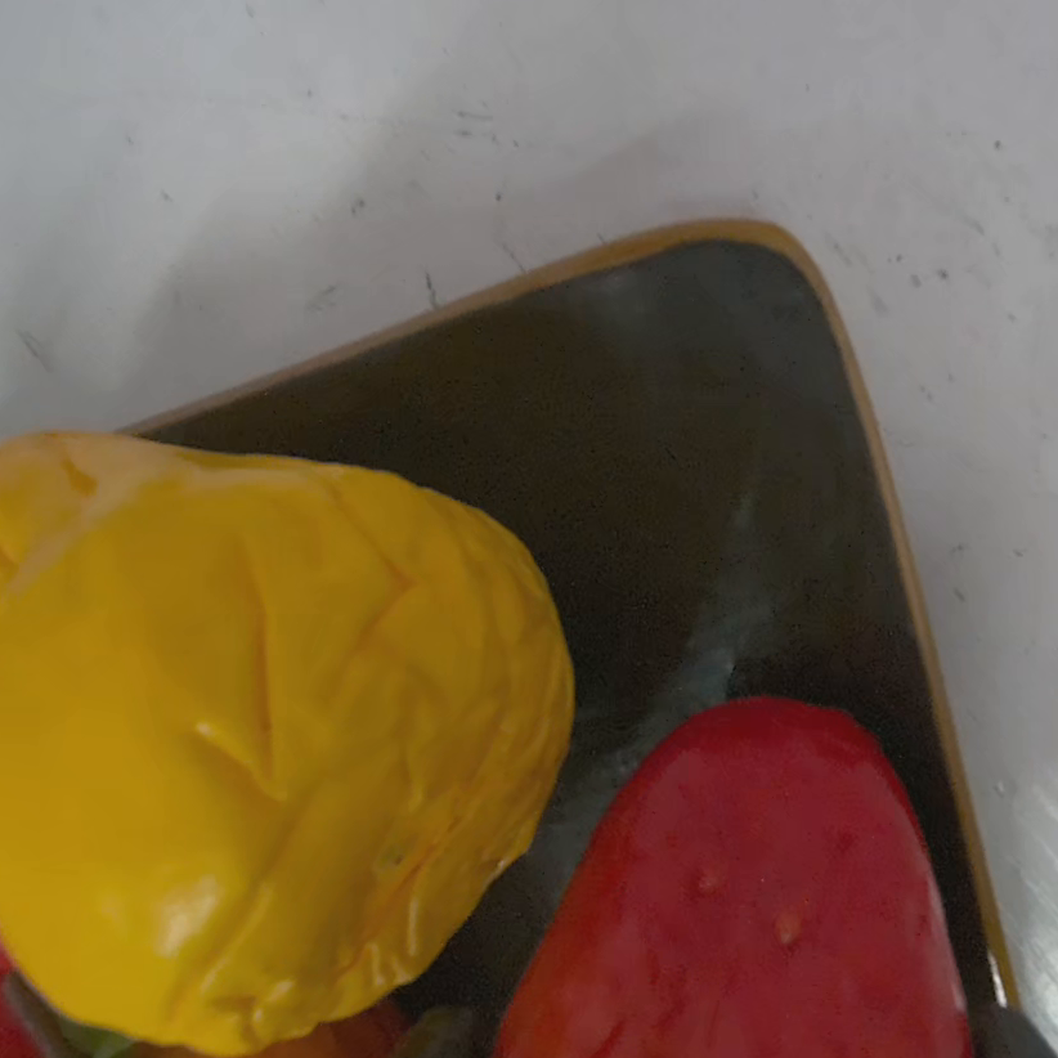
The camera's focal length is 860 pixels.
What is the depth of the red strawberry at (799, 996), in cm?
7.9
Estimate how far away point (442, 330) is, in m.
0.12
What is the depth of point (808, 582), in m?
0.11
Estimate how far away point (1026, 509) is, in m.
0.11
